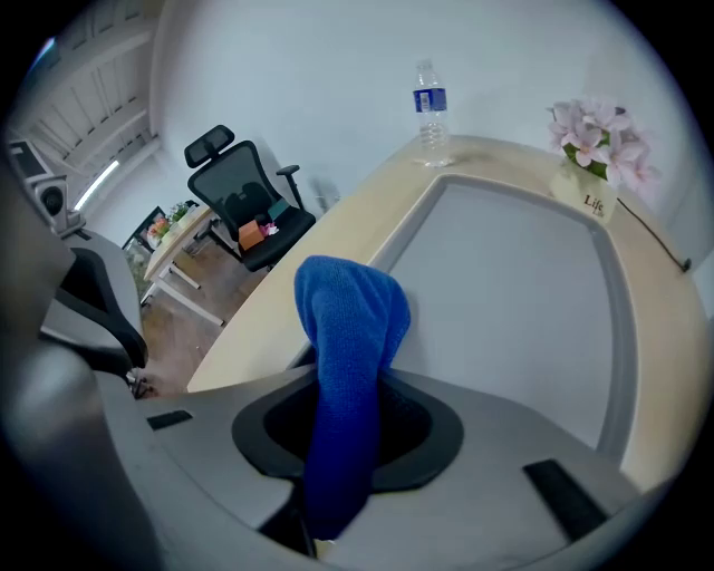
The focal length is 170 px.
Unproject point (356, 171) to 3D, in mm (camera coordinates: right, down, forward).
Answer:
(5, -667, 872)

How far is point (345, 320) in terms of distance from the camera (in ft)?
0.31

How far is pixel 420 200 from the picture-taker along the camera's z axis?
18.5 centimetres

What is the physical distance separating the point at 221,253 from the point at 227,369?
280.1cm

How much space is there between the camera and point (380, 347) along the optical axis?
3.76 inches

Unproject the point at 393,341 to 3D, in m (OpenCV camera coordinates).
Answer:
(0.025, 0.038, 0.107)

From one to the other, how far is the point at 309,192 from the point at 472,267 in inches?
52.40

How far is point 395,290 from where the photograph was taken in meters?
0.12

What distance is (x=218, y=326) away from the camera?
4.082 ft

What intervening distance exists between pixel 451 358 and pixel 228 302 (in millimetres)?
1853

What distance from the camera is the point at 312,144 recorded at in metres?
0.83

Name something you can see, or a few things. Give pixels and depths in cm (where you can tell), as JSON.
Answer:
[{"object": "tray", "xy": [513, 279]}, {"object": "cloth", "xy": [348, 335], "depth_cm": 8.9}]

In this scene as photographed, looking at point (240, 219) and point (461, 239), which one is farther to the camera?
point (240, 219)

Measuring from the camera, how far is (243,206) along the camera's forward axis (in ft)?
3.25

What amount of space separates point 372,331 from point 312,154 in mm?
1205

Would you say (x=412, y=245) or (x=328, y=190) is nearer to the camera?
(x=412, y=245)

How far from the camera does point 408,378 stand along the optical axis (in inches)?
3.13

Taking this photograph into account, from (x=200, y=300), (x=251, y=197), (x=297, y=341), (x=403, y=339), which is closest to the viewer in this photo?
(x=403, y=339)
